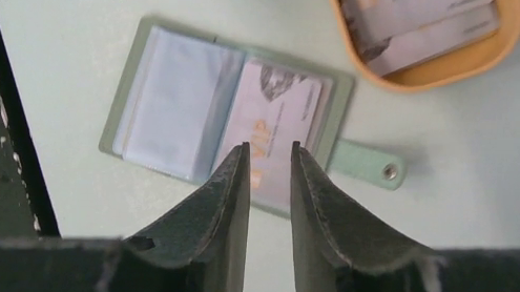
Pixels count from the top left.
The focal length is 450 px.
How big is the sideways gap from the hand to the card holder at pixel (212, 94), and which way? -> The side-to-side move that centers the gripper on the card holder at pixel (212, 94) is 4.0 centimetres to the left.
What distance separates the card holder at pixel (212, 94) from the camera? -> From the viewpoint of this photo, the card holder at pixel (212, 94) is 31.2 centimetres away.
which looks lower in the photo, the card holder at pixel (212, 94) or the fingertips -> The fingertips are lower in the photo.
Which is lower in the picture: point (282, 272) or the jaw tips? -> Point (282, 272) is lower in the picture.
